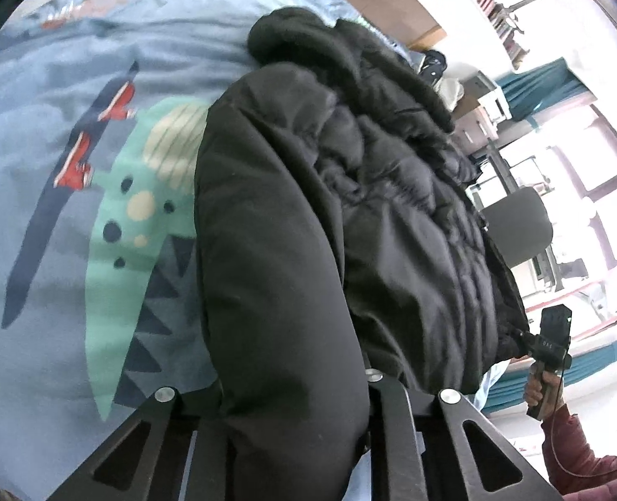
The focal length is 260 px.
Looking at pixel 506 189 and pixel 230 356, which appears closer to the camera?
pixel 230 356

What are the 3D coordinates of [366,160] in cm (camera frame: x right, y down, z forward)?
(4.3, -6.6, 17.5)

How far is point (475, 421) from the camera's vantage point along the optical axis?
5.1cm

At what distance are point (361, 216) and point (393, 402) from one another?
110 millimetres

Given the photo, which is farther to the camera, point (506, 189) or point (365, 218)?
point (506, 189)

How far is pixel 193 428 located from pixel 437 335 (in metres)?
0.147

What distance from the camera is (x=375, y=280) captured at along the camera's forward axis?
0.132m

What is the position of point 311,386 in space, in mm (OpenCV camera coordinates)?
(1, 36, 61)

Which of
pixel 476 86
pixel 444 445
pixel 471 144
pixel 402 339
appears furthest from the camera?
pixel 471 144

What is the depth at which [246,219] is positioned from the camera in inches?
3.39

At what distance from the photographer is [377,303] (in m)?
0.133

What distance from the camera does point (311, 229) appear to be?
0.091 meters

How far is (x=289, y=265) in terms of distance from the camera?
0.080 meters

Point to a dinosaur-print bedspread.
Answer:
(51,192)

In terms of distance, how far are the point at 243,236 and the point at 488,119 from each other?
2.388m

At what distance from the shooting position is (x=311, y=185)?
11.1 centimetres

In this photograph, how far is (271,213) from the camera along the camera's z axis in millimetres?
88

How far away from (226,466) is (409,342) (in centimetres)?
11.9
